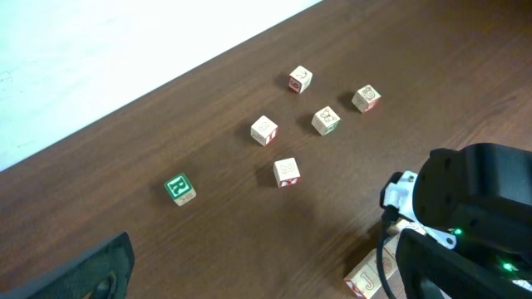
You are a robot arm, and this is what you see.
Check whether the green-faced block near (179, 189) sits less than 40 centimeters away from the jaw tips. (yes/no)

yes

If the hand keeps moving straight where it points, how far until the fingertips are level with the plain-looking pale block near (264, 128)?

32.0 centimeters

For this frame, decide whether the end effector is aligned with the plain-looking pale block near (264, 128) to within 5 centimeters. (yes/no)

no

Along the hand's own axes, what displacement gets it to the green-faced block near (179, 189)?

left: 11.9 centimeters, down: 14.0 centimeters, forward: 23.7 centimeters

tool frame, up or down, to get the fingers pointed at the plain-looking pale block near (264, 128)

down

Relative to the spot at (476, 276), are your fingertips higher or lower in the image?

higher

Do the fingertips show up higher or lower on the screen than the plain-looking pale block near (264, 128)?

lower

